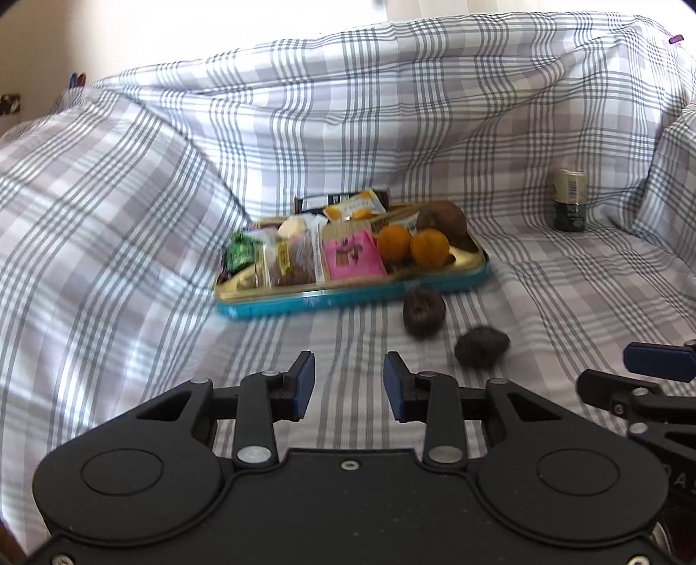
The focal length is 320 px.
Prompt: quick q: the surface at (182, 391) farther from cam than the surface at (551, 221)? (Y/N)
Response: N

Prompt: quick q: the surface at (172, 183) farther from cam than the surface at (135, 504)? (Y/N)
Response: Y

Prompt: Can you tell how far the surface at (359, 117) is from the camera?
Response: 15 in

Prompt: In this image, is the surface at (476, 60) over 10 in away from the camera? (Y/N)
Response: Y

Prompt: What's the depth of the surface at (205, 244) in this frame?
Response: 16 in

